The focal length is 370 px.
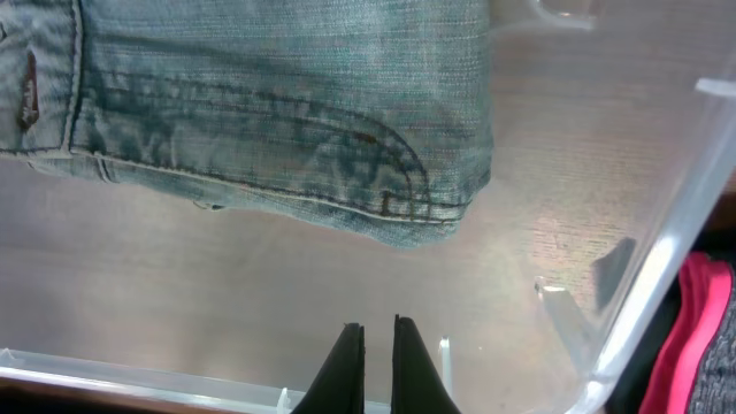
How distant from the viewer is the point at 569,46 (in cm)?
16.7

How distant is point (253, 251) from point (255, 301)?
4.3cm

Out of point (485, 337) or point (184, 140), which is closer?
point (184, 140)

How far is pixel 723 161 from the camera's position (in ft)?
0.575

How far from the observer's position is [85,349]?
31.0 cm

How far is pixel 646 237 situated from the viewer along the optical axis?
7.90 inches

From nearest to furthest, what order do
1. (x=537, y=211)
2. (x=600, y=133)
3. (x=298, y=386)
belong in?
(x=600, y=133) → (x=537, y=211) → (x=298, y=386)

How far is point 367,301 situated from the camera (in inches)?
9.81

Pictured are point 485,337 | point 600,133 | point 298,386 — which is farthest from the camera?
point 298,386

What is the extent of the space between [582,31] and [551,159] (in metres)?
0.060

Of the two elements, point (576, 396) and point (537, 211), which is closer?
point (537, 211)

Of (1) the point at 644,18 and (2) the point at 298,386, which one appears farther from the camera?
(2) the point at 298,386

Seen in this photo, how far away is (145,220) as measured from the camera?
24.2cm

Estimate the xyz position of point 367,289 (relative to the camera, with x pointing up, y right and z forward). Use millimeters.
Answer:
(-55, 2, 244)

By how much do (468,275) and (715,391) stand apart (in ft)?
0.477

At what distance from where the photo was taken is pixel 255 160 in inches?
6.05

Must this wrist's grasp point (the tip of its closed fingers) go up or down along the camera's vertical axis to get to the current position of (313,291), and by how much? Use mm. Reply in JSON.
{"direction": "down", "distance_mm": 23}

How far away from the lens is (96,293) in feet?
0.915

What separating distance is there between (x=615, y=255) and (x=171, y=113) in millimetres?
239

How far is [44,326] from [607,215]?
0.419 metres

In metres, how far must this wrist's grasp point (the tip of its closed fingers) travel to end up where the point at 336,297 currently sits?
0.159

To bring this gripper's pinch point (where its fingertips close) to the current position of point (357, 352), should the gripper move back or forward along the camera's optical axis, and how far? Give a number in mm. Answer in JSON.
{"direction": "back", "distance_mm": 18}

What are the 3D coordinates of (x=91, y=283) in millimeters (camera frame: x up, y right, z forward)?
(-58, -203, 274)

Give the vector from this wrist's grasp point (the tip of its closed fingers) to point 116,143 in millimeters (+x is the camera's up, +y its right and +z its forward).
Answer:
(60, -101, 56)

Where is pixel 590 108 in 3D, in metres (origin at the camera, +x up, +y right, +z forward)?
(0.046, 0.108, 0.177)

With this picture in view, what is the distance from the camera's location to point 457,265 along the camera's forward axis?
22.7 centimetres

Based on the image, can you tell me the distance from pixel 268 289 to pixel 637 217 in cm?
22.4
